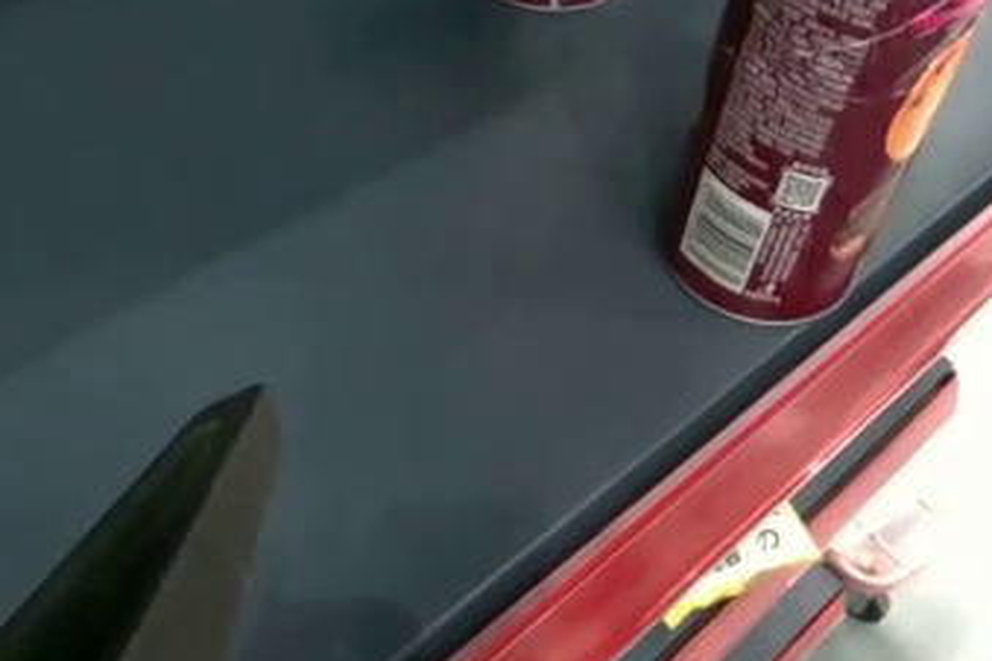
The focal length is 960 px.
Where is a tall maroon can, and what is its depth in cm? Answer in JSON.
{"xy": [823, 100], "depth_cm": 23.7}
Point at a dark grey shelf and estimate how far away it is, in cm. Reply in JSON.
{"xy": [177, 247], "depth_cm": 28.5}
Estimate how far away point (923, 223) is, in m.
0.323
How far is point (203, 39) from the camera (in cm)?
33.5
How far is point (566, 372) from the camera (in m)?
0.276
